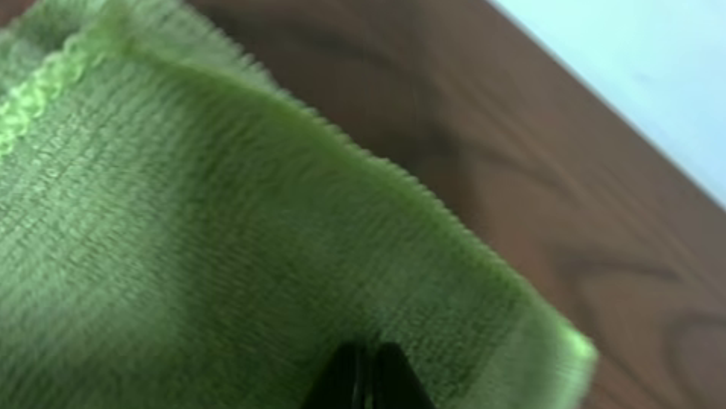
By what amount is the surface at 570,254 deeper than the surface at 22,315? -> 15.3 centimetres.
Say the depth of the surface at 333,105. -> 19.5 centimetres.
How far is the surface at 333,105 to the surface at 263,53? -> 3.3 centimetres.
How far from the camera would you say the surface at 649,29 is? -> 24.6 centimetres.
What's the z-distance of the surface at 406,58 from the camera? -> 21.5 centimetres.
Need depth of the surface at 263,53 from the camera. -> 18.3 centimetres.
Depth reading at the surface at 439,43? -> 22.5 centimetres.
